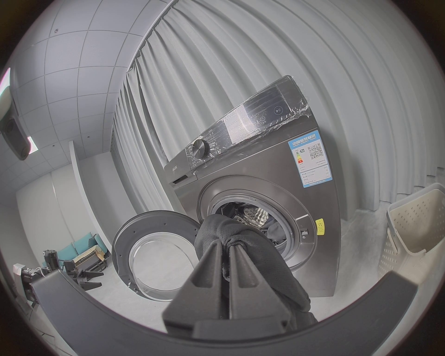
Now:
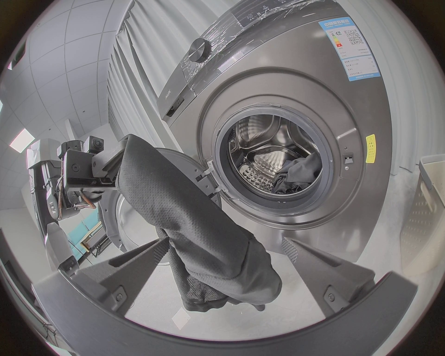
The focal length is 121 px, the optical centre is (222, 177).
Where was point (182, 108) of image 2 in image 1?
[186, 182]
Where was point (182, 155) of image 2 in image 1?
[185, 217]
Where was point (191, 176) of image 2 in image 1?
[191, 234]
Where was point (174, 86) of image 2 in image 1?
[180, 166]
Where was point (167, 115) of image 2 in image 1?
[174, 182]
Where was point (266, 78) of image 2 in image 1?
[246, 180]
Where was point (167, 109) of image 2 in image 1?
[174, 179]
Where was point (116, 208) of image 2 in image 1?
[130, 255]
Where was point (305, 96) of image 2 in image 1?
[272, 195]
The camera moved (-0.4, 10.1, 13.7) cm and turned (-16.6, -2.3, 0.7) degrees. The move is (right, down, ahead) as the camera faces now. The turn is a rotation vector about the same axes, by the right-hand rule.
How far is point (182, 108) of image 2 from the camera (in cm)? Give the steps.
Same point in image 1: (186, 182)
Lens distortion: too large to triangulate
Estimated depth ≈ 33.5 cm
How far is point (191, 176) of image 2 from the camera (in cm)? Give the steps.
Same point in image 1: (191, 234)
Lens distortion: too large to triangulate
Estimated depth ≈ 39.4 cm
